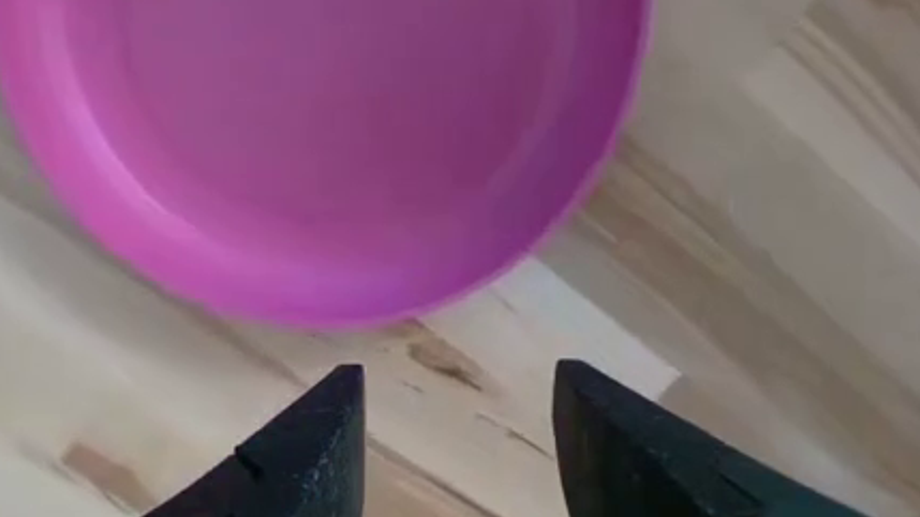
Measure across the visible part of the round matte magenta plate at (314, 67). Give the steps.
Actual span: about 18.9 cm
Edge pixels: (9, 106), (625, 106)
Apparent span = 625 - 9 = 616 px
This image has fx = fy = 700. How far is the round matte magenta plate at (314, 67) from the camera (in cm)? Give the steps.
Depth = focal length * actual span / apparent span = 700 * 18.9 / 616 = 21.5 cm
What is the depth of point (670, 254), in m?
0.249
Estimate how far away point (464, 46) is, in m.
0.228
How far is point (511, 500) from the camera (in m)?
0.275
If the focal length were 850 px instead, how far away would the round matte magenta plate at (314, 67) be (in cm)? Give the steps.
Depth = focal length * actual span / apparent span = 850 * 18.9 / 616 = 26.1 cm
